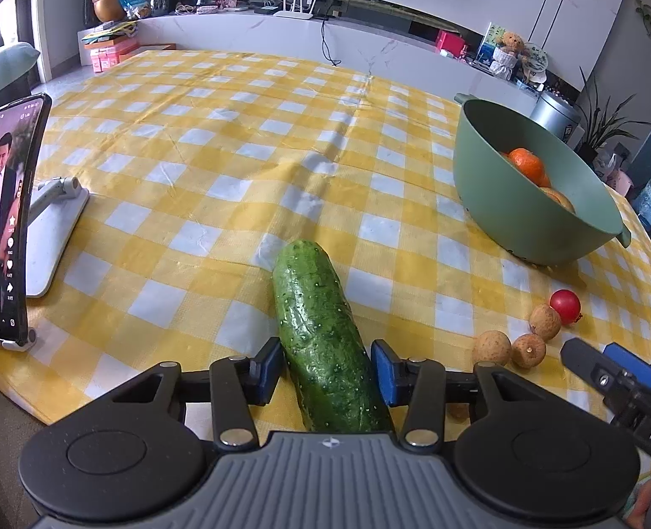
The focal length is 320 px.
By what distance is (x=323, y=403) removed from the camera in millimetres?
115

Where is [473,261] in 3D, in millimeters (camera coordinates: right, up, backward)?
(118, 3, -232)

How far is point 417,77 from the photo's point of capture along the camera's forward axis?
1.38 m

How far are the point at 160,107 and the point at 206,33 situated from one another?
5.197 feet

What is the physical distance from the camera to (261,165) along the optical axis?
25.7 centimetres

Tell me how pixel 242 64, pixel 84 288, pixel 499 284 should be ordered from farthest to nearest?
pixel 242 64 > pixel 499 284 > pixel 84 288

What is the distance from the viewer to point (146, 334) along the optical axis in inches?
6.07

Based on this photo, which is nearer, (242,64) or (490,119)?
(490,119)

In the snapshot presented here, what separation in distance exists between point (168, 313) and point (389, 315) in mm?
133

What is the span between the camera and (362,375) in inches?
4.78

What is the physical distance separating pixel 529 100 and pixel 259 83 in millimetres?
1631

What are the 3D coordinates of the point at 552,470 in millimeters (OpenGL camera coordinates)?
(44, -40, -39)

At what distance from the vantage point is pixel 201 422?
129mm

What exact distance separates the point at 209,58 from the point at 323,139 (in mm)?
329

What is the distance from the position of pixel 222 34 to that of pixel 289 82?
147.9 cm

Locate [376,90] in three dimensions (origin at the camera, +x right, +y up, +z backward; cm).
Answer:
(7.5, 26.1, -41.8)

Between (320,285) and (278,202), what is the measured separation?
0.327 ft

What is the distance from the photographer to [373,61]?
1365mm

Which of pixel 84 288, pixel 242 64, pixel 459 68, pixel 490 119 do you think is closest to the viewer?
pixel 84 288

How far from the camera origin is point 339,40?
51.40 inches

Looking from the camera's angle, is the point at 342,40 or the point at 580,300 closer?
the point at 580,300

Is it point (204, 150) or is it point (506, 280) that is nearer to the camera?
point (506, 280)

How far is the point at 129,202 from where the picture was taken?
210 mm
